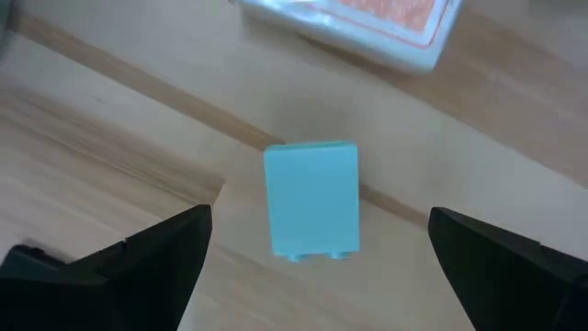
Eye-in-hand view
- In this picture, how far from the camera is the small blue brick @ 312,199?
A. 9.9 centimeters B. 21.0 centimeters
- A
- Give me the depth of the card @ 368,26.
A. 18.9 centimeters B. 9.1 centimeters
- B
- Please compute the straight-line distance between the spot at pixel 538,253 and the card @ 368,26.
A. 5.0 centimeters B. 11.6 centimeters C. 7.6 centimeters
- C
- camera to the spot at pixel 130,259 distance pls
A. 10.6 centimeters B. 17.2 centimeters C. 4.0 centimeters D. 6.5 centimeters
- D
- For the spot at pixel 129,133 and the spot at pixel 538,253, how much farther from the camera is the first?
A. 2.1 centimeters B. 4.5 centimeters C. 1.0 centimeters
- B
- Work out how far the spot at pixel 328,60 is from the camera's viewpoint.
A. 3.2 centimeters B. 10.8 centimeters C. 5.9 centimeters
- B
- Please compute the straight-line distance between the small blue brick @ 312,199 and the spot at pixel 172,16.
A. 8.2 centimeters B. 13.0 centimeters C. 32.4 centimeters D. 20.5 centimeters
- A
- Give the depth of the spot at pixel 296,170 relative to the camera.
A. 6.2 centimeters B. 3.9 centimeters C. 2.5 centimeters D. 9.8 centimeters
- D
